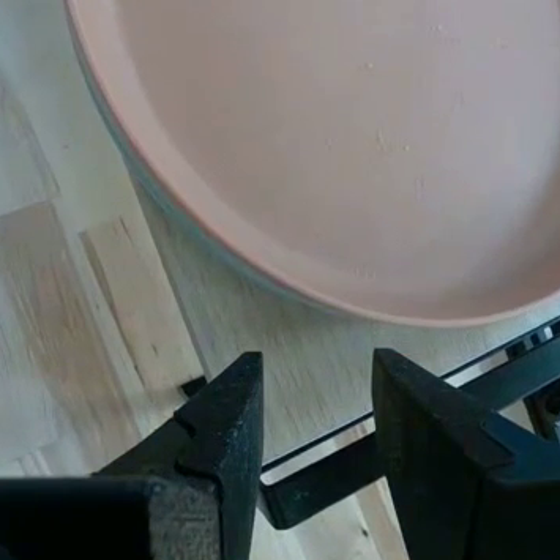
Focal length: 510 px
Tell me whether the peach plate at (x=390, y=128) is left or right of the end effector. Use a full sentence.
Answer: Relative to the end effector, the peach plate at (x=390, y=128) falls on the right.
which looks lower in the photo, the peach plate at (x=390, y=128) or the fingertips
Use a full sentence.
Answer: The fingertips are lower in the photo.
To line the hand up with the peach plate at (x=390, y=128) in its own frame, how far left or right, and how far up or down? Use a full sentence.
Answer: In the end effector's frame, pointing the fingers straight at the peach plate at (x=390, y=128) calls for a shift of 2.4 cm to the right and 4.6 cm up.
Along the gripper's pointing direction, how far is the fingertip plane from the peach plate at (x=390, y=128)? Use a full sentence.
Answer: The forward offset of the peach plate at (x=390, y=128) from the gripper's fingertips along the gripper's axis is 6.2 cm.
